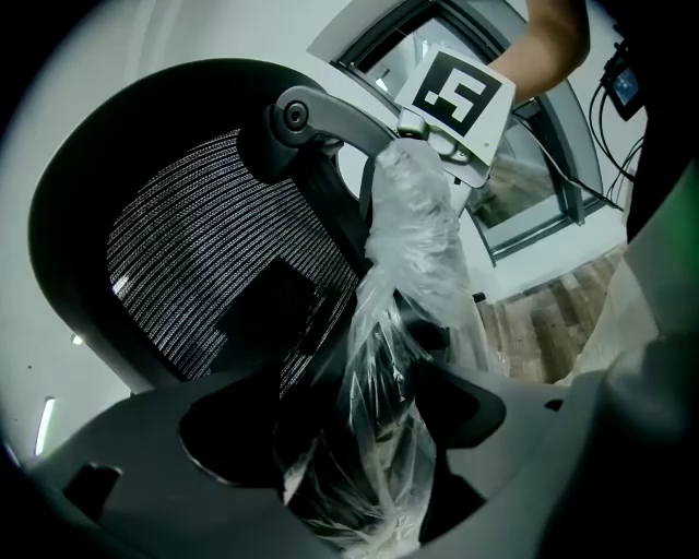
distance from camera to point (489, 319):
910 millimeters.
